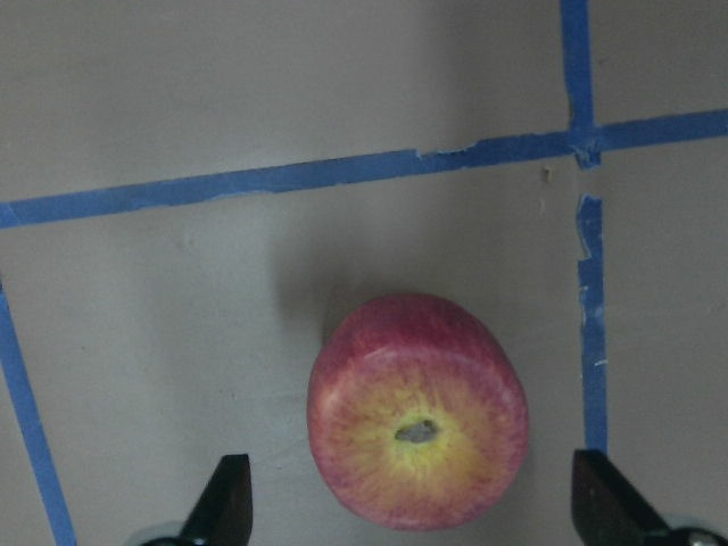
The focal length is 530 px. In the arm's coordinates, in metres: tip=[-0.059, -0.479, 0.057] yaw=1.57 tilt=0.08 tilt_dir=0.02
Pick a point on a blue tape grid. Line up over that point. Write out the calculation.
Blue tape grid: at (11, 358)
Where the gripper would land: (407, 464)
Gap right in the picture: about -0.160 m
Gap up in the picture: about 0.015 m
Picture right, in the arm's axes = (cos(yaw), sin(yaw)) = (cos(1.57), sin(1.57)) = (0.001, 1.000)
Picture up, in the arm's axes = (-sin(yaw), cos(yaw)) = (-1.000, 0.001)
Move = gap right * picture right + gap up * picture up = -0.160 * (0.001, 1.000) + 0.015 * (-1.000, 0.001) = (-0.015, -0.160) m
Target = tip + move = (-0.059, -0.479) + (-0.015, -0.160) = (-0.074, -0.639) m
Length of the move = sqrt((-0.015)^2 + (-0.160)^2) = 0.161 m
Lined up to begin with (within 0.02 m)? 0.161 >= 0.02, so no
